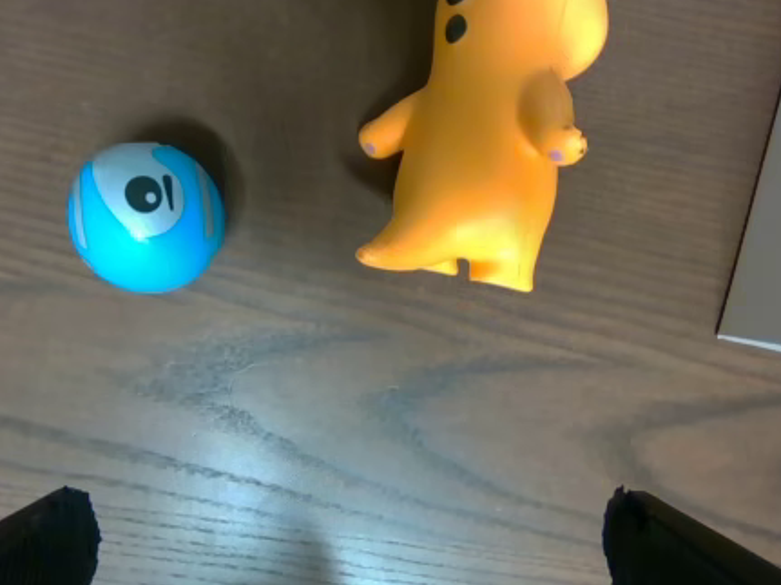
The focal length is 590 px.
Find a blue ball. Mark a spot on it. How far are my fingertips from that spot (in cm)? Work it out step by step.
Where the fingertips would meet: at (339, 522), depth ~ 9.5 cm
Blue ball: at (145, 205), depth ~ 20.7 cm
Forward = object depth - fingertip depth = 20.7 - 9.5 = 11.2 cm
Right of the fingertips ~ -6.9 cm
Down from the fingertips ~ -7.2 cm
Straight-line distance = sqrt(forward**2 + right**2 + down**2) = sqrt(11.2**2 + (-6.9)**2 + (-7.2)**2) = 15.0 cm
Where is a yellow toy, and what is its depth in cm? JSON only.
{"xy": [482, 131], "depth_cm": 20.9}
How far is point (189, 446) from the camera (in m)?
0.274
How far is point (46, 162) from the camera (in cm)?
26.0
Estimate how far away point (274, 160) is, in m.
0.266
